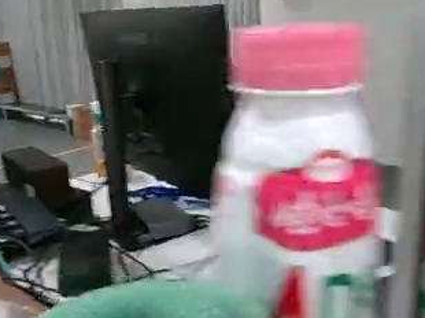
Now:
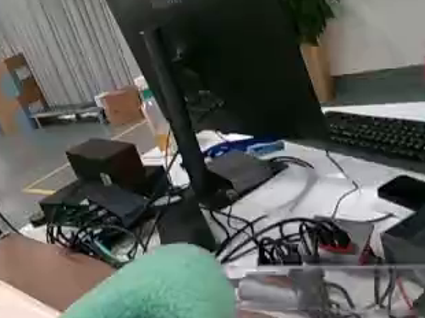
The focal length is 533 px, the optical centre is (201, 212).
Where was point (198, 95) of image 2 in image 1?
[140, 135]
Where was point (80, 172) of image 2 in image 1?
[9, 176]
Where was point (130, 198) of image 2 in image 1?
[46, 216]
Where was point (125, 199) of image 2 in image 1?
[40, 216]
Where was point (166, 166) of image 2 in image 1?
[92, 194]
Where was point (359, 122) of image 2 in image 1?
hidden
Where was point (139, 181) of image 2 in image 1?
[59, 202]
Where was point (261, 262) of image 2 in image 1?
hidden
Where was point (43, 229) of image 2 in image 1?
out of view
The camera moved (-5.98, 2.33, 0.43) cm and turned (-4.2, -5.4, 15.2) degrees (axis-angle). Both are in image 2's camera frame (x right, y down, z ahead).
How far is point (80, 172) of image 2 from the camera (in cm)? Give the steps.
Match in image 1: (9, 176)
Lens distortion: small
Without the rotation = (9, 176) rotated by (4.2, 5.4, -15.2) degrees = (55, 183)
Shift in x = 55 - 80 = -25 px
Pixels from centre = 55 - 201 = -146 px
Depth = (focal length * move right - pixels from centre * move ahead) / shift = (533 * (-5.98) - (-146) * 0.43) / (-25) = (-3187.34 - (-62.78)) / (-25) = -3124.56 / (-25) = 125.0 cm
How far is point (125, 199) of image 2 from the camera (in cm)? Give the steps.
Match in image 1: (40, 216)
Lens distortion: small
Without the rotation = (40, 216) rotated by (4.2, 5.4, -15.2) degrees = (94, 212)
Shift in x = 94 - 125 = -31 px
Pixels from centre = 94 - 201 = -107 px
Depth = (focal length * move right - pixels from centre * move ahead) / shift = (533 * (-5.98) - (-107) * 0.43) / (-31) = (-3187.34 - (-46.01)) / (-31) = -3141.33 / (-31) = 101.3 cm
